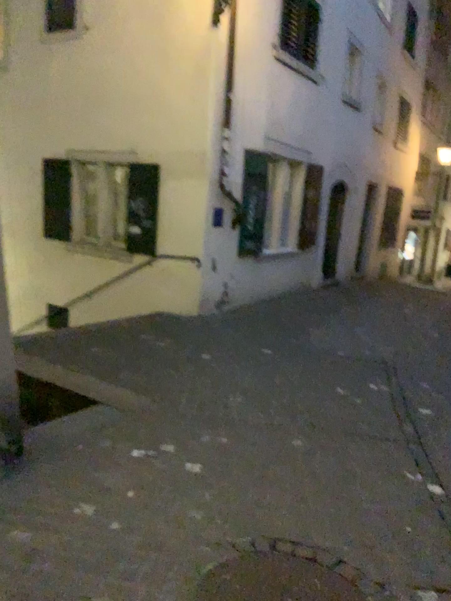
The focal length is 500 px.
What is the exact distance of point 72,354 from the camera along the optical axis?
15.9 feet

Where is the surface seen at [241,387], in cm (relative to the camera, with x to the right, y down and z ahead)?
(16, 87, 468)

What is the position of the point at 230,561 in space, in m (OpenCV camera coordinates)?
(0.02, 1.13, 2.13)

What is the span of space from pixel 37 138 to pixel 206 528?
7.90ft

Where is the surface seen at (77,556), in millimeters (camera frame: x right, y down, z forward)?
(-607, 1084, 2070)

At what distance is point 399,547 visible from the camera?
96.0 inches

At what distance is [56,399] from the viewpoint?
428 cm

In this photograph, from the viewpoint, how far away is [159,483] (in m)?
2.83

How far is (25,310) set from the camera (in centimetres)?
302

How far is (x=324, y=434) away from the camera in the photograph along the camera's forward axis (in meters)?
3.86

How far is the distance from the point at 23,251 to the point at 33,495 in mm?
1366

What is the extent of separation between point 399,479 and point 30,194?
292cm

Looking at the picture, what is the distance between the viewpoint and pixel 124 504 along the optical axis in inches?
101

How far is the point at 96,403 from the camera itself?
408 cm

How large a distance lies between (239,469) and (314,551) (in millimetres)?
860

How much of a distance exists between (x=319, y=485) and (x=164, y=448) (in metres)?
1.01

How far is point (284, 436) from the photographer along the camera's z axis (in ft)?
12.2

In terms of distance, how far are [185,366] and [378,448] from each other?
6.58 feet
